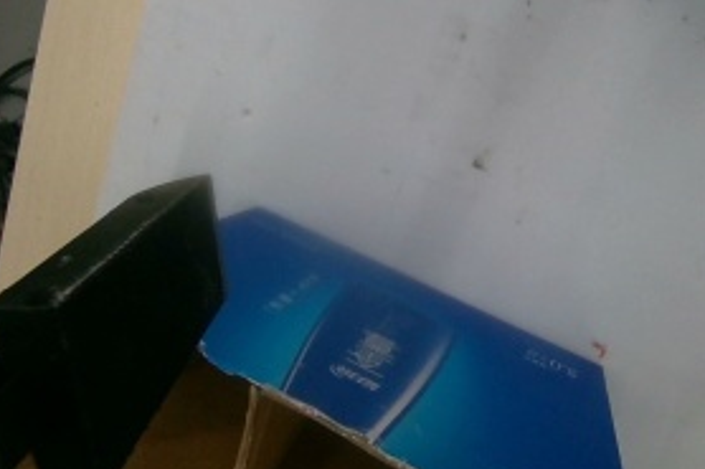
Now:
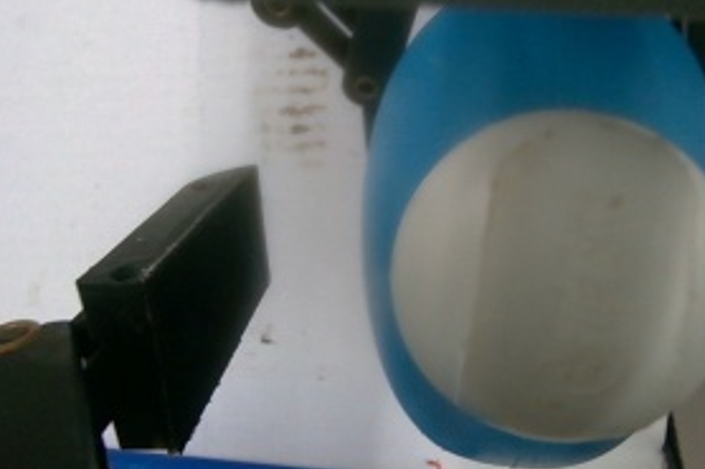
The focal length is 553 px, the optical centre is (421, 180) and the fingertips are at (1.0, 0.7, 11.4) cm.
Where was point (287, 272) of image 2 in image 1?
[528, 102]
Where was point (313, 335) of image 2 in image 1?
[528, 174]
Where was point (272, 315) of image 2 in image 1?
[494, 140]
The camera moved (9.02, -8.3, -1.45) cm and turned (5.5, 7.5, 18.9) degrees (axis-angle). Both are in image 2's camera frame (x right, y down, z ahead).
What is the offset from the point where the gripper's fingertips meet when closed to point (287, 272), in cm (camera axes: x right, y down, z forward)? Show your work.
Match in image 1: (528, 102)
Lens distortion: small
With the camera's turn undone = (528, 102) rotated by (-5.5, -7.5, -18.9) degrees = (433, 137)
Shift in x = 433 - 287 = 146 px
Pixels from centre = 433 - 421 = 12 px
Depth = (focal length · move right - pixels from centre · move ahead) / shift = (553 · 9.02 - 12 · (-1.45)) / 146 = (4988.06 - (-17.4)) / 146 = 5005.46 / 146 = 34.3 cm
Right of the camera = (x - centre x) · depth / focal length = (287 - 421) · 34.3 / 553 = -8.3 cm
Down from the camera = (y - centre y) · depth / focal length = (272 - 180) · 34.3 / 553 = 5.7 cm
Offset = (right, down, depth) - fingertips = (-8.3, 5.7, 34.3) - (1.0, 0.7, 11.4) = (-9.3, 5.0, 22.9) cm
Between the fingers? no
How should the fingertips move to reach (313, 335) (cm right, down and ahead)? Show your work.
Match in image 1: (528, 174)
Lens distortion: small
With the camera's turn undone = (528, 174) rotated by (-5.5, -7.5, -18.9) degrees = (457, 204)
Shift in x = 457 - 313 = 144 px
Pixels from centre = 457 - 421 = 36 px
Depth = (focal length · move right - pixels from centre · move ahead) / shift = (553 · 9.02 - 36 · (-1.45)) / 144 = (4988.06 - (-52.2)) / 144 = 5040.26 / 144 = 35.0 cm
Right of the camera = (x - centre x) · depth / focal length = (313 - 421) · 35.0 / 553 = -6.8 cm
Down from the camera = (y - centre y) · depth / focal length = (335 - 180) · 35.0 / 553 = 9.8 cm
Offset = (right, down, depth) - fingertips = (-6.8, 9.8, 35.0) - (1.0, 0.7, 11.4) = (-7.8, 9.1, 23.6) cm
Between the fingers? no
